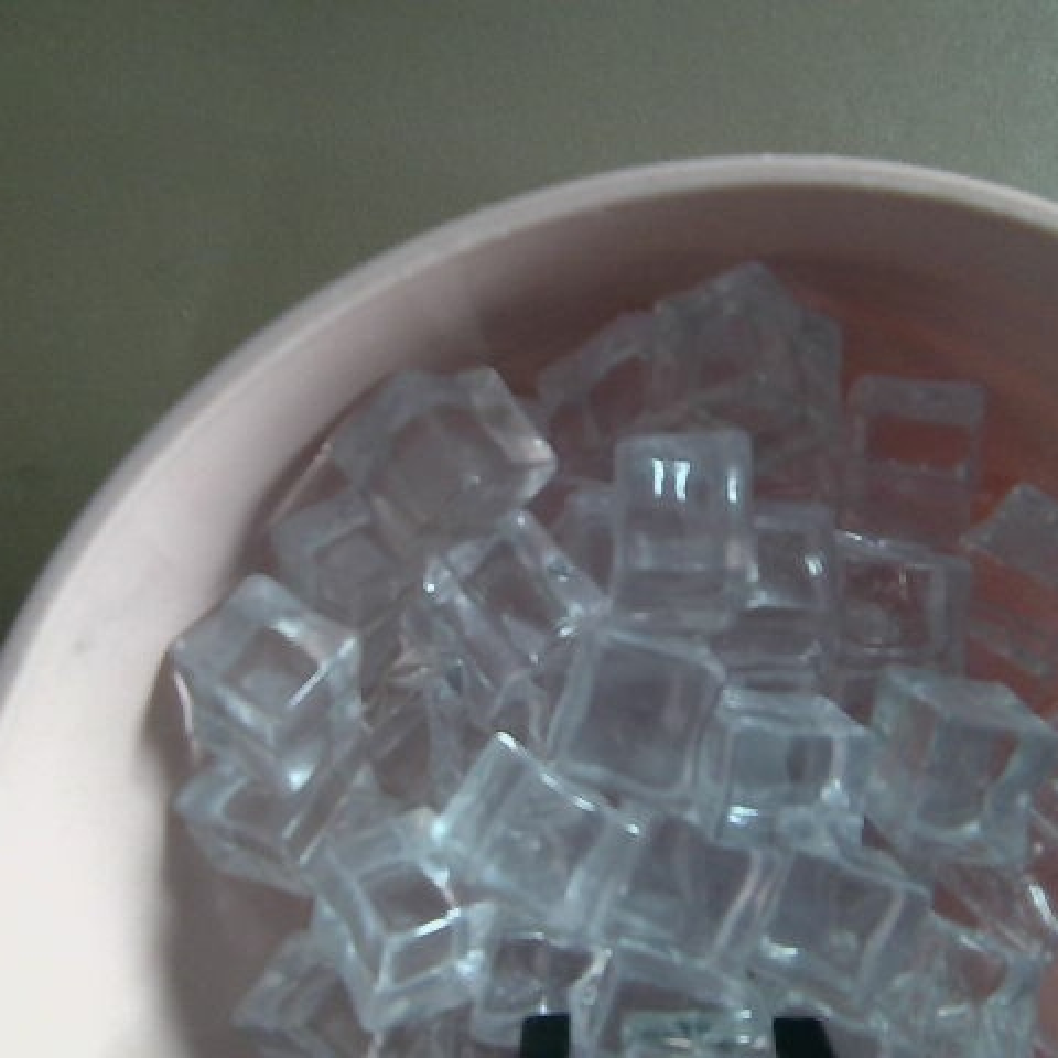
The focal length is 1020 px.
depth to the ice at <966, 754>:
16 centimetres
